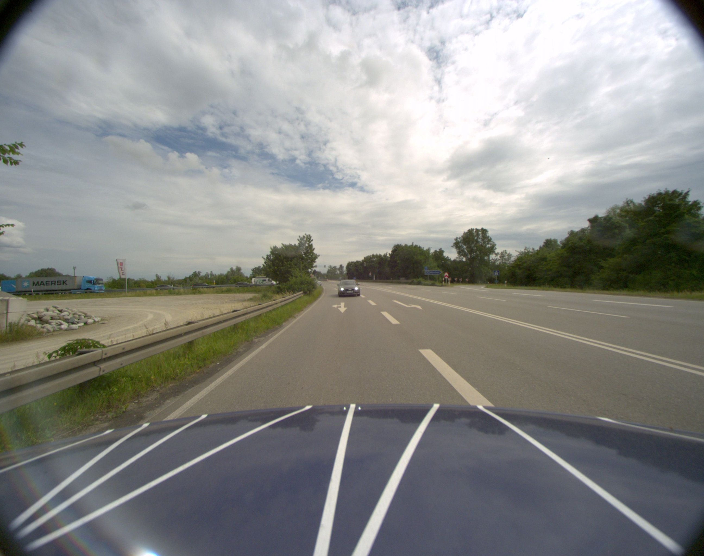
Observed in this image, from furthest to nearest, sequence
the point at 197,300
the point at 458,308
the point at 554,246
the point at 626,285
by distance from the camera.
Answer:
the point at 554,246, the point at 197,300, the point at 626,285, the point at 458,308

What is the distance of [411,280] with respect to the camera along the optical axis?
1785 inches

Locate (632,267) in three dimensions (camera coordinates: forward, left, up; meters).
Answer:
(24.38, -27.54, 1.31)

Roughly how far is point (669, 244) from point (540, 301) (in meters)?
21.6

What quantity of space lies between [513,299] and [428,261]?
33.5 m

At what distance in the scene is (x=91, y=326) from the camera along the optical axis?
18849 mm

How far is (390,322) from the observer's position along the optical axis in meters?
8.90

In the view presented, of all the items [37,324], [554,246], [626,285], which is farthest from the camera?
[554,246]

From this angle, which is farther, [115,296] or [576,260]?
[115,296]

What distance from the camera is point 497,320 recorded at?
8.54m

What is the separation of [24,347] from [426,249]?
166 ft

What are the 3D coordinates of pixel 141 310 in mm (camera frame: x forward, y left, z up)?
(27770, 23809, -3335)

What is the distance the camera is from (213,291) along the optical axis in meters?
57.5

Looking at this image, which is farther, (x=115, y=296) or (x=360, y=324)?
(x=115, y=296)

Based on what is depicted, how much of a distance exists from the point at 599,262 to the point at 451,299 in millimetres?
25606

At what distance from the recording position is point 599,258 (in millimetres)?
28531

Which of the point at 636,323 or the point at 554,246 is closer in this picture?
the point at 636,323

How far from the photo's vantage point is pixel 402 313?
10.9m

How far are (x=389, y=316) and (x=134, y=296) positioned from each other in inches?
2234

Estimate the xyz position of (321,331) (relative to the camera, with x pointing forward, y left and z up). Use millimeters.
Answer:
(7833, 1002, -1615)

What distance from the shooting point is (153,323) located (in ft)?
64.3

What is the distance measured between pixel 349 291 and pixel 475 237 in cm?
6825

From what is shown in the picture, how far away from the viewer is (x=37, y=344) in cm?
1378
